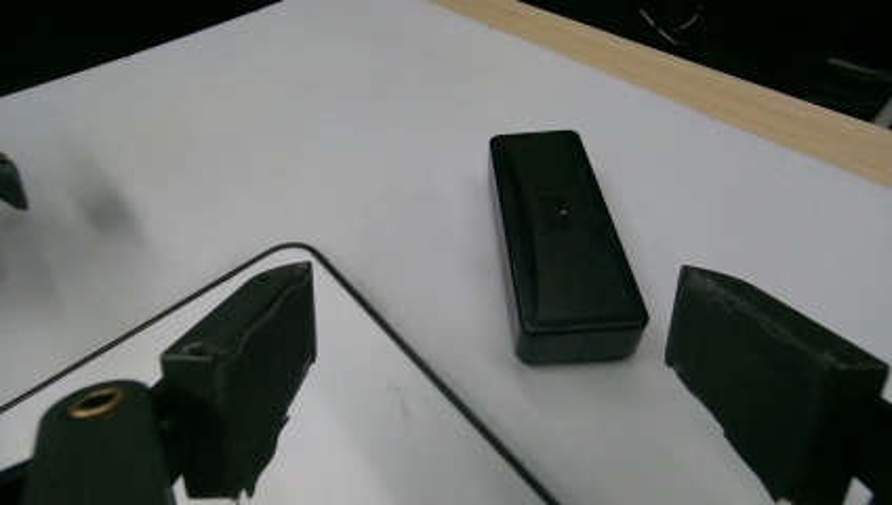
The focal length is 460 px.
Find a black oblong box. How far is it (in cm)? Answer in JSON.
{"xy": [566, 243], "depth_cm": 19.8}
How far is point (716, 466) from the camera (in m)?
0.162
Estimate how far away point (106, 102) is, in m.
0.360
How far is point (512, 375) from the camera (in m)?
0.189
